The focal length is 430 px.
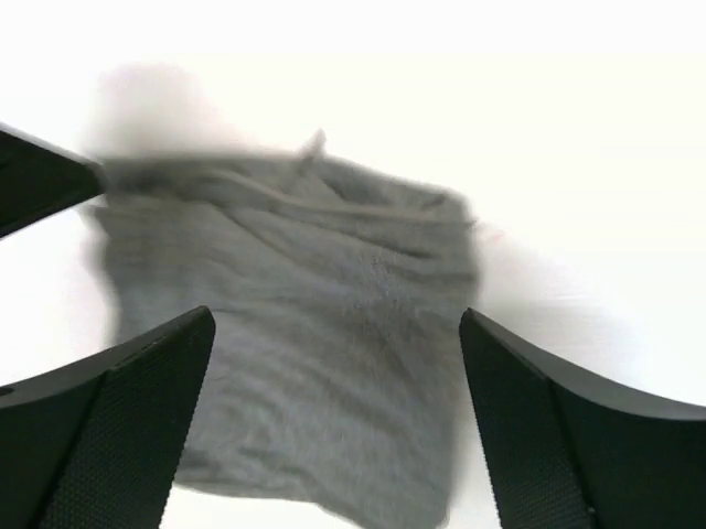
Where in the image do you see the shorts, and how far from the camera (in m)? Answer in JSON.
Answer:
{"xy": [319, 331], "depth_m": 0.272}

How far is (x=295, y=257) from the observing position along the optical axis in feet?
0.875

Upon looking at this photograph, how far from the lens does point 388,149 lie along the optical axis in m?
0.238

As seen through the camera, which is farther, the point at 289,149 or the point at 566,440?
the point at 289,149

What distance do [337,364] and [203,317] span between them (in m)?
0.142

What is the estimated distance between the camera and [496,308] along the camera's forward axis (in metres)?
0.241

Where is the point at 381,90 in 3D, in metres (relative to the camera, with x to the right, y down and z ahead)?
(0.014, -0.093, 0.233)

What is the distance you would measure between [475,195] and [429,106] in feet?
0.173

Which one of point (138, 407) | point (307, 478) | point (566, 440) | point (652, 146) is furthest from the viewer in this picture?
point (307, 478)

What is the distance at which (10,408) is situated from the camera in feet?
0.216

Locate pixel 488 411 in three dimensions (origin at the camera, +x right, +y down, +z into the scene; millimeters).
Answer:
(38, 42, 122)

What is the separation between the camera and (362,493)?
29.2 cm

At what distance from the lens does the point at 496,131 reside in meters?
0.221

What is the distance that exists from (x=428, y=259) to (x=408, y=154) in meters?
0.058

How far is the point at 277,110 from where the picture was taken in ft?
0.823

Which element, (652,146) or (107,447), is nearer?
(107,447)

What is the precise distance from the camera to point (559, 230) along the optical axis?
22.3cm

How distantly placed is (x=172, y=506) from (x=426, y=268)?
11.82 inches
